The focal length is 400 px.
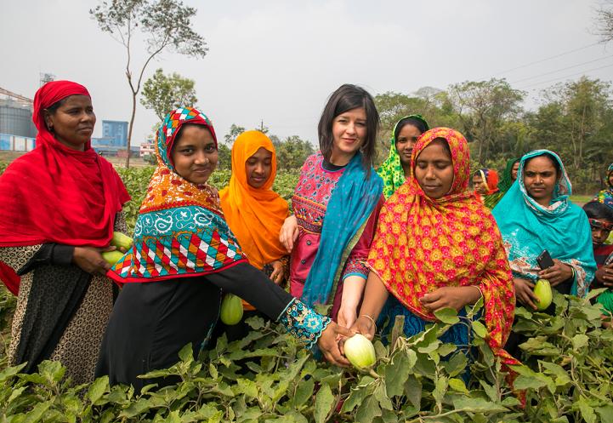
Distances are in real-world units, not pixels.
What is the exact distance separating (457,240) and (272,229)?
1.07 meters

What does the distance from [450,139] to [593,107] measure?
35201 mm

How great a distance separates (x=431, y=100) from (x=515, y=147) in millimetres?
14690

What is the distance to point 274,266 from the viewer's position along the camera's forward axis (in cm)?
232

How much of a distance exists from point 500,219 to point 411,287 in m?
1.20

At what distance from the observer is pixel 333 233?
78.9 inches

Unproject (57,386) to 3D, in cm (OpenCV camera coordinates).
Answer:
(-79, 56, 129)

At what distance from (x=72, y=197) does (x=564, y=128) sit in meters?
35.8

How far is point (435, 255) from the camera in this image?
182 centimetres

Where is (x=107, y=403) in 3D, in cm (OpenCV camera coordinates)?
(-77, 74, 156)

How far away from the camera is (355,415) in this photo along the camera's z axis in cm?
105

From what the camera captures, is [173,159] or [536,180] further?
[536,180]

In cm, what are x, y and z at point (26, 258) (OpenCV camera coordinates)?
(-135, 23, 195)

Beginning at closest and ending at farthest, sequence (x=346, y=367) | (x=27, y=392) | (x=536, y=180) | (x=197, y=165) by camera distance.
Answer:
1. (x=346, y=367)
2. (x=197, y=165)
3. (x=27, y=392)
4. (x=536, y=180)

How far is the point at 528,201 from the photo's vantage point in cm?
264

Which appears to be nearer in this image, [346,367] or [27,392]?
[346,367]

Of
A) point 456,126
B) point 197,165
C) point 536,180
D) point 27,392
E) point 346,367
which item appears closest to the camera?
point 346,367

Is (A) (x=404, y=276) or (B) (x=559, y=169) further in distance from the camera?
(B) (x=559, y=169)

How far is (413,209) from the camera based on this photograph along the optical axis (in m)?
1.92

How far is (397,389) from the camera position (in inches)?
39.9

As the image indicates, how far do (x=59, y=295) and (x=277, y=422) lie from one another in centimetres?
159

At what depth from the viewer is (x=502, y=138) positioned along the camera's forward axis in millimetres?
33188

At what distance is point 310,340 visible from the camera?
4.76 feet
